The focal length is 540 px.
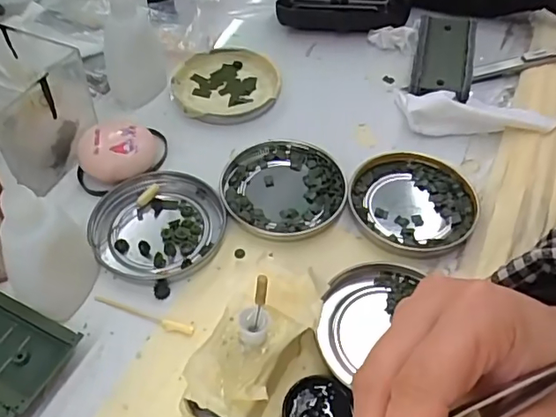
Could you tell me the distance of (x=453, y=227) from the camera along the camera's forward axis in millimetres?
331

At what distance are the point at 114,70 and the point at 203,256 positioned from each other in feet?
0.534

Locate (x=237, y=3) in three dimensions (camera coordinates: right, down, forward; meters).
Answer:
(-0.037, -0.185, 0.486)

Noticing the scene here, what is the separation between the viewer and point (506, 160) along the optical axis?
363mm

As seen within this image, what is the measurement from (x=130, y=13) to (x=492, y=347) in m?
0.309

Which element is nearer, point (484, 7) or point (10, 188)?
point (10, 188)

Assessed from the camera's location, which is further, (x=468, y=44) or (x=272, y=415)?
(x=468, y=44)

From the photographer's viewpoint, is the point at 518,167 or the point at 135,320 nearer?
the point at 135,320

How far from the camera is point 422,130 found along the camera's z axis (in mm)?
385

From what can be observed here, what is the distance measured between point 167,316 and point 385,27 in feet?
0.989

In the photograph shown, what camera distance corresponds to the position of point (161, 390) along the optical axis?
0.872 ft

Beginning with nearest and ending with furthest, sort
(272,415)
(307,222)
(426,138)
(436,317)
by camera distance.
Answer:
1. (436,317)
2. (272,415)
3. (307,222)
4. (426,138)

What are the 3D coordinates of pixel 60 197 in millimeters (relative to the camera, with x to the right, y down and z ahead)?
(-140, -7, 344)

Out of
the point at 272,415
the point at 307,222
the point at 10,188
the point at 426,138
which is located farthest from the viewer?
the point at 426,138

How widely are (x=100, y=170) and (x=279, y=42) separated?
0.203 m

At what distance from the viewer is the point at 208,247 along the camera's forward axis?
0.319m

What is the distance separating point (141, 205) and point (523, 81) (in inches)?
11.99

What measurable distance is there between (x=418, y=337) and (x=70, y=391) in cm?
17.7

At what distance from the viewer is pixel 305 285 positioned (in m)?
0.267

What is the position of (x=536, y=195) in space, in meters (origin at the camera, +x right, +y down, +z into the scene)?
(0.160, -0.008, 0.335)

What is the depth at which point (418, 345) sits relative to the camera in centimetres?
18.5

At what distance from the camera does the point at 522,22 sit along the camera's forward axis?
0.483m

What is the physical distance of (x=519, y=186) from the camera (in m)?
0.343
